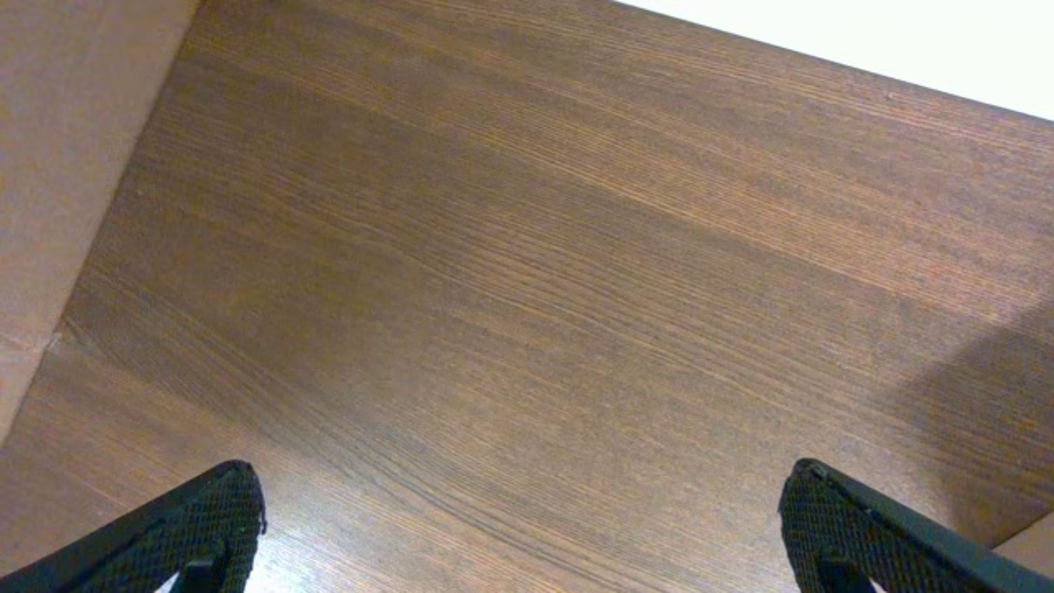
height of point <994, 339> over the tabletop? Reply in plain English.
Its height is 0 mm.
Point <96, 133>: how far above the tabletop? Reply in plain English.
It's 31 mm up.
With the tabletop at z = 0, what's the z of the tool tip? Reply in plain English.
I'd estimate 302 mm.
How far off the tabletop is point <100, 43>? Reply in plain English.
It's 56 mm up.
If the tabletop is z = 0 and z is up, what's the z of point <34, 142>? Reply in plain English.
Its height is 69 mm.
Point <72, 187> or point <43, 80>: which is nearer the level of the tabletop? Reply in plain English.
It's point <72, 187>.
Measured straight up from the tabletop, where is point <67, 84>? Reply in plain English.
Its height is 65 mm.
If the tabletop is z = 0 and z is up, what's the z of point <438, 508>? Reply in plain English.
It's 0 mm up.
